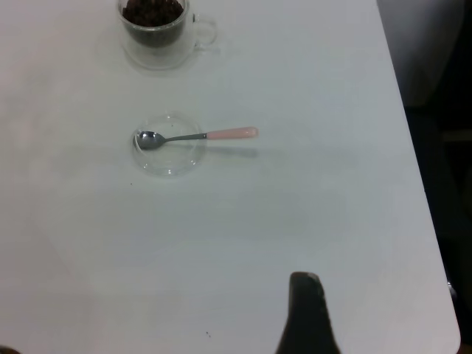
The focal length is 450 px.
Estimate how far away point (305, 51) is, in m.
0.609
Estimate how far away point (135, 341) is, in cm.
42.7
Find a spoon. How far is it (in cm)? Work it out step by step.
Position in the image: (150, 140)
Opposite edges: (133, 141), (256, 136)
Size in pixels = √((256 - 133)² + (141 - 136)²) = 123 px
Physical size ≈ 14.4 cm
Depth = focal length × physical size / size in pixels = 450 × 14.4 / 123 = 52.7 cm
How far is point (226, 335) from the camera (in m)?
0.433
